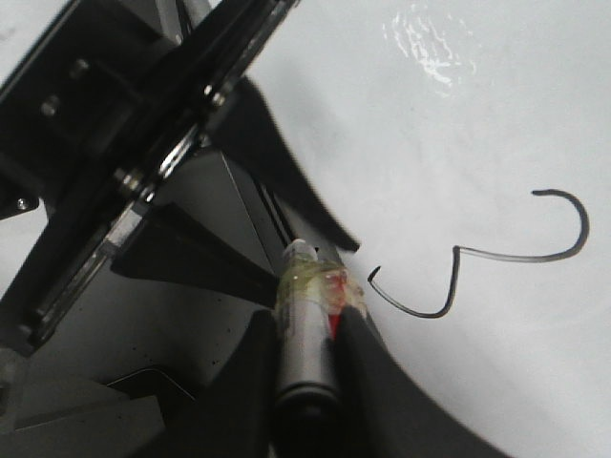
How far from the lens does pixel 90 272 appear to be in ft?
0.531

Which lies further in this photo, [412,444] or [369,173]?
[369,173]

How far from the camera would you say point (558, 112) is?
8.32 inches

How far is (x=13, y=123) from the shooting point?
0.451ft

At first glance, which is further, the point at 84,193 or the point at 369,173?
the point at 369,173

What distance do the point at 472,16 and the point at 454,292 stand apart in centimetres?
13.9

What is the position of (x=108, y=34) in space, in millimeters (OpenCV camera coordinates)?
(-58, -53, 137)

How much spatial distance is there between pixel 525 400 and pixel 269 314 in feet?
0.532

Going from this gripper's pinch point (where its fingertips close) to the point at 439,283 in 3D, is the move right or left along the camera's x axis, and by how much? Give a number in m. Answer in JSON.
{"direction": "right", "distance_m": 0.066}

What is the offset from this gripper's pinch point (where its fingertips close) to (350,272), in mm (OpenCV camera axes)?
(24, -1, 156)

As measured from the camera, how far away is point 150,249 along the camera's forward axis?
15.9 centimetres

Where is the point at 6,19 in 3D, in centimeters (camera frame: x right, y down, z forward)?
(-23.7, -15.6, 36.8)

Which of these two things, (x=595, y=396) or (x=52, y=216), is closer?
(x=52, y=216)

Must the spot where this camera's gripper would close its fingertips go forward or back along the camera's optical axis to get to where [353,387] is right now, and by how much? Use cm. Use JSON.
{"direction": "back", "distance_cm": 3.5}

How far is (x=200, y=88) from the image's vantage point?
152mm

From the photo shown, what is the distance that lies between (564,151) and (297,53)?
0.580 feet

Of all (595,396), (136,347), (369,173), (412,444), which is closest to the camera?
(412,444)

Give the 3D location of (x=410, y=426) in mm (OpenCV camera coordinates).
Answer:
(14, 30, 67)

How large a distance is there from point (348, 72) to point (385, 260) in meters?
0.115

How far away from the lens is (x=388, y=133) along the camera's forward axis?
26.3cm

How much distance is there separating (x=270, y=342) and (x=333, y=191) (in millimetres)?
194

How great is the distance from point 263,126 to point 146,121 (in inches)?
1.42

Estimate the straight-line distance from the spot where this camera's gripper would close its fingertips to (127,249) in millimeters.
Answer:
77

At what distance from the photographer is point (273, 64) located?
32.4 cm

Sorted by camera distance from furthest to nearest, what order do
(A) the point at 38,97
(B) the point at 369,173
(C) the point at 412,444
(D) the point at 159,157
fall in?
1. (B) the point at 369,173
2. (D) the point at 159,157
3. (A) the point at 38,97
4. (C) the point at 412,444

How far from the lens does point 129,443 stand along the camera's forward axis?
2.440 ft

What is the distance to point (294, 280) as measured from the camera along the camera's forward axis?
0.133 meters
